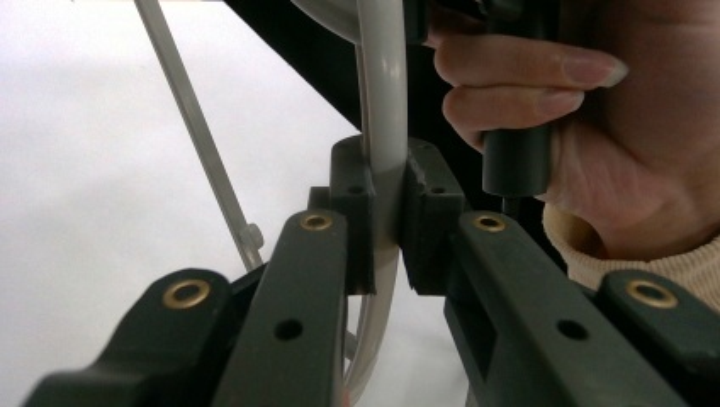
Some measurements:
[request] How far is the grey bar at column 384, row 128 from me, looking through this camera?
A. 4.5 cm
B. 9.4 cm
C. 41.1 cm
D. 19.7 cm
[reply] B.
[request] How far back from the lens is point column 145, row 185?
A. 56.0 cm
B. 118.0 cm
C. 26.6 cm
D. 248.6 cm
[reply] C.
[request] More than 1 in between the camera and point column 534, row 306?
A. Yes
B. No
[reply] A.
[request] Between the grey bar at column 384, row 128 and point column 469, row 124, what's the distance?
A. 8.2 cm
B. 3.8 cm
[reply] A.
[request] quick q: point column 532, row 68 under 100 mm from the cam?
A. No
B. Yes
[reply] A.
